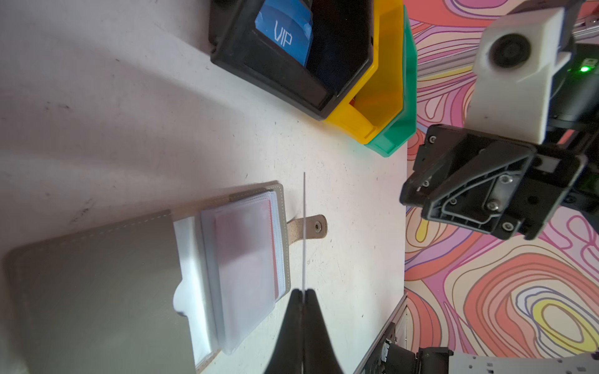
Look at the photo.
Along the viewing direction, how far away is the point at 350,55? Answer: 7.5 inches
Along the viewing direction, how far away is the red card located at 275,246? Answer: 7.3 inches
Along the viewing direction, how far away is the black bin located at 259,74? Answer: 5.4 inches
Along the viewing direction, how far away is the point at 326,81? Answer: 7.9 inches
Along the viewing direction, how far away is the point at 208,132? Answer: 5.7 inches
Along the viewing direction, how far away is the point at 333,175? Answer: 11.4 inches
